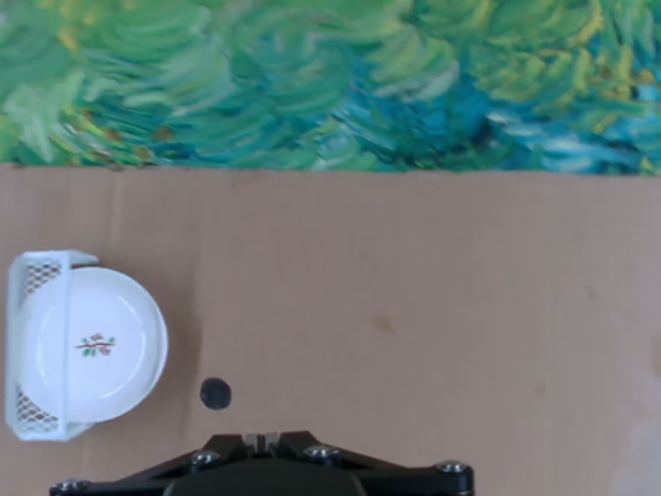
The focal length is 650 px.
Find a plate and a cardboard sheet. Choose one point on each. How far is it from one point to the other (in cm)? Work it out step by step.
Plate: at (112, 350), depth ≈ 44.3 cm
Cardboard sheet: at (467, 318), depth ≈ 44.4 cm
Difference across the image ≈ 24.1 cm
Depth difference = 44.4 - 44.3 = 0.1 cm
Total distance = √(difference across the image² + depth difference²) = √(24.1² + 0.1²) = 24.1 cm
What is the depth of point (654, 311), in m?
0.436
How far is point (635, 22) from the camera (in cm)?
46.0
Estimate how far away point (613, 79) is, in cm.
45.7
